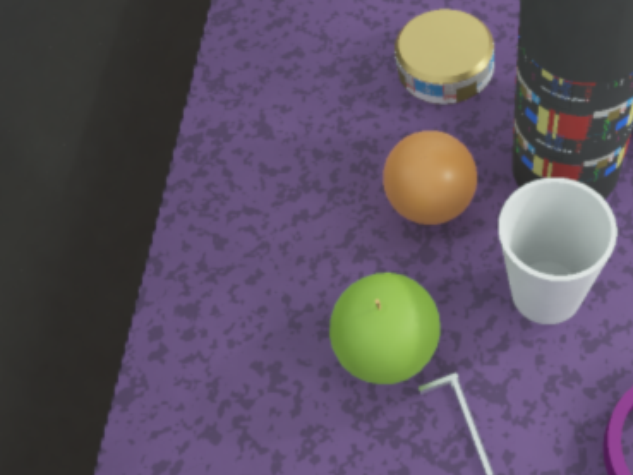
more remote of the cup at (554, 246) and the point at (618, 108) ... the cup at (554, 246)
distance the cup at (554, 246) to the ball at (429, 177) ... 104 mm
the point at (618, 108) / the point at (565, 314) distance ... 148 mm
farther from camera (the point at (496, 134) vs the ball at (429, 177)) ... the point at (496, 134)
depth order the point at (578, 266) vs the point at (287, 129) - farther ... the point at (287, 129)
